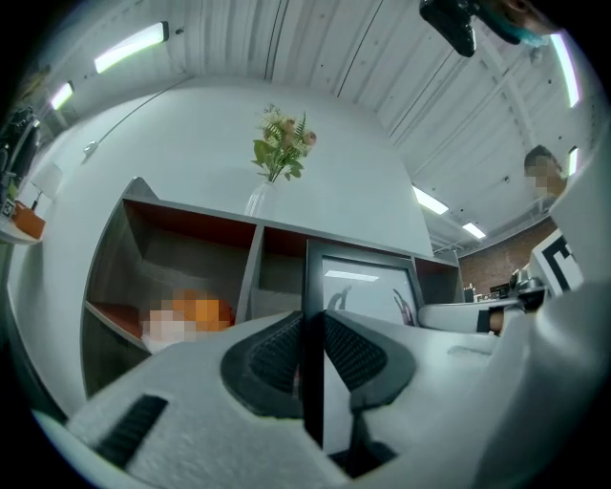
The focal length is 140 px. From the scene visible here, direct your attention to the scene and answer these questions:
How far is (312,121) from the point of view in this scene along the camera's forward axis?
63.9 centimetres

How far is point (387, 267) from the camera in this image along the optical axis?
15.0 cm

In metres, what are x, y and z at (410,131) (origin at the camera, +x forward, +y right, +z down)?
(1.161, 1.111, -1.226)

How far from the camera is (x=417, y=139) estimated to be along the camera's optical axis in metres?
1.214

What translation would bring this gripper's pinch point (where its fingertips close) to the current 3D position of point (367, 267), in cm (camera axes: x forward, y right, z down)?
(3.4, 5.2, -2.6)

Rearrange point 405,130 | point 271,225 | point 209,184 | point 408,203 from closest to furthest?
point 271,225 < point 209,184 < point 408,203 < point 405,130

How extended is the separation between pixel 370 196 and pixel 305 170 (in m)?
0.258

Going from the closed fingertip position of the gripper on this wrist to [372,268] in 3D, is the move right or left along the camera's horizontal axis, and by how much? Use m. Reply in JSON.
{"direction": "right", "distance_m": 0.060}

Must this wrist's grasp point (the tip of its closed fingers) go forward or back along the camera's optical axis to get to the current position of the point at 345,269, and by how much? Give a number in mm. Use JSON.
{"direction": "forward", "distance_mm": 27}

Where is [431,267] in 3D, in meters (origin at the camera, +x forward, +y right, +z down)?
(0.329, 0.340, 0.072)

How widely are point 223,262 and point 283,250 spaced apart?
13.5cm

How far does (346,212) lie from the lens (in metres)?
0.437

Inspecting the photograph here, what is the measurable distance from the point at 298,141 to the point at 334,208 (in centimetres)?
21.7

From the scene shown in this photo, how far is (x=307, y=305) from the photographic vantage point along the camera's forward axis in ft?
0.379

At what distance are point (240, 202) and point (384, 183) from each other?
581 mm

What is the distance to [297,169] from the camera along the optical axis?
357mm

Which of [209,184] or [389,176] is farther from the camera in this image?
[389,176]

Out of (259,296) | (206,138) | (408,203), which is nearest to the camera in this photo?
(259,296)

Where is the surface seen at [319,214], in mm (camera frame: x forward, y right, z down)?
(406, 28, -79)

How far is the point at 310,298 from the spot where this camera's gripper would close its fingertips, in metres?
0.012

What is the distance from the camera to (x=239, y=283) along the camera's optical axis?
281 millimetres

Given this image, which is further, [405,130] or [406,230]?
[405,130]

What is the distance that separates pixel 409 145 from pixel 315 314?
205.1 centimetres

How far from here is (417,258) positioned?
276 mm

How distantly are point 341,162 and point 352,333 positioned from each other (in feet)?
1.994

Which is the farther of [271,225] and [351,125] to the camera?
[351,125]

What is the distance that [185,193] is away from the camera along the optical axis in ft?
1.067
